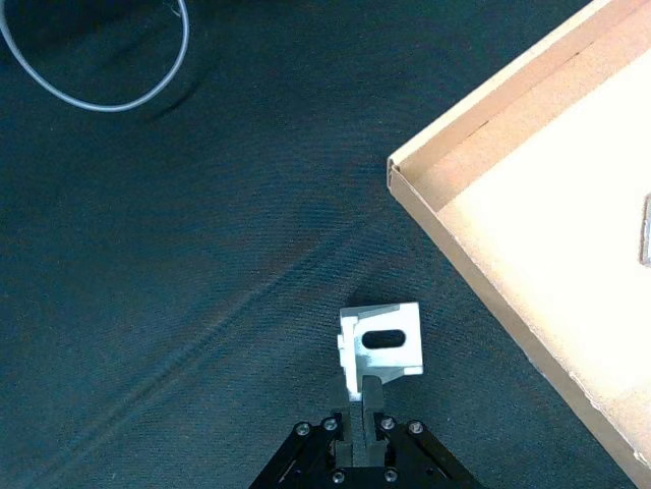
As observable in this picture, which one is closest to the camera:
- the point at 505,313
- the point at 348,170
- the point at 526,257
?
the point at 505,313

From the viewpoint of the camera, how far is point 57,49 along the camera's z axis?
0.853ft

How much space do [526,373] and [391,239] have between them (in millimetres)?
94

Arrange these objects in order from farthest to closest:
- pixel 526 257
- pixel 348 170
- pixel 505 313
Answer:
1. pixel 348 170
2. pixel 526 257
3. pixel 505 313

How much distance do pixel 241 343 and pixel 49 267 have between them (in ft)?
0.413

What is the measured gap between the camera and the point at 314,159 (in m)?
0.229

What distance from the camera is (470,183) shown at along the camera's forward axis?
21.5cm

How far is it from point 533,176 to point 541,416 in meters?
0.121

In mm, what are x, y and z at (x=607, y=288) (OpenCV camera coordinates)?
(140, 22, 197)

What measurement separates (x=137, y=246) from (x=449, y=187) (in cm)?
17.8

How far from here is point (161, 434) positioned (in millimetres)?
209

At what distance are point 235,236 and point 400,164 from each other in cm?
9.9

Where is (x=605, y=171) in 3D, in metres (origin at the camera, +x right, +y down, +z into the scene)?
(0.147, -0.039, 0.208)

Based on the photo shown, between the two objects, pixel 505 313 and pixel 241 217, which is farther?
pixel 241 217

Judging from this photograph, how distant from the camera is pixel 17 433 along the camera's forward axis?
21.8 cm

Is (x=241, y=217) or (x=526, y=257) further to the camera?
(x=241, y=217)

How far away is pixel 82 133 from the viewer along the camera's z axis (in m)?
0.247

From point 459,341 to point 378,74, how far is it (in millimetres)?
156

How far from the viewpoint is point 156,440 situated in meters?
0.209

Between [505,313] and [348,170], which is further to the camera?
[348,170]

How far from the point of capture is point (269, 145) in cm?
23.3

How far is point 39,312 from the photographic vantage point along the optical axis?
22.9 centimetres

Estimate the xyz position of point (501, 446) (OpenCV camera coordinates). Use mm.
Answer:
(85, 97, 191)
